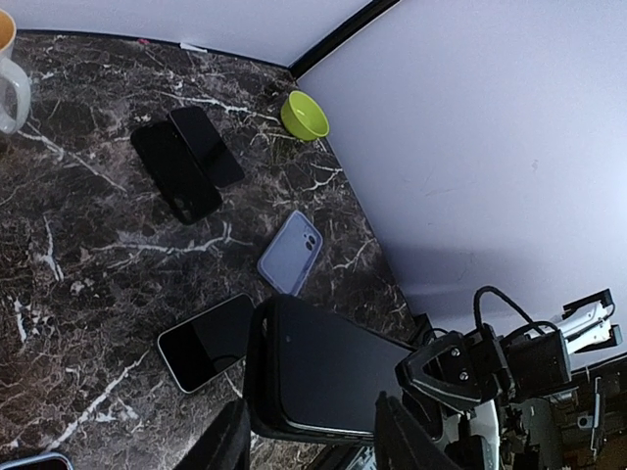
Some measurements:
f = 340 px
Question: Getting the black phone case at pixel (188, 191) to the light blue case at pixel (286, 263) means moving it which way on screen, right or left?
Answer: right

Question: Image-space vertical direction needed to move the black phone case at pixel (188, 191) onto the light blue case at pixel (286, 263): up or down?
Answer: down

